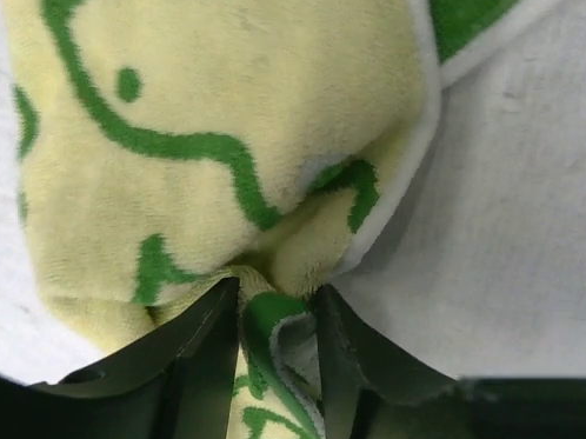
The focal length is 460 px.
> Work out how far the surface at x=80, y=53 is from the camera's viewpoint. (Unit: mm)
151 mm.
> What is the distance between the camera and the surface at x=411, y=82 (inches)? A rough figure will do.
4 in.
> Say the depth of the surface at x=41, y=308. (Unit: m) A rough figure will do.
0.26 m.
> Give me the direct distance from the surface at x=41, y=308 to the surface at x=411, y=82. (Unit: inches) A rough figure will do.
10 in.
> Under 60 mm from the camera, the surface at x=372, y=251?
No.
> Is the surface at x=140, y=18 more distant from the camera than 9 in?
No.
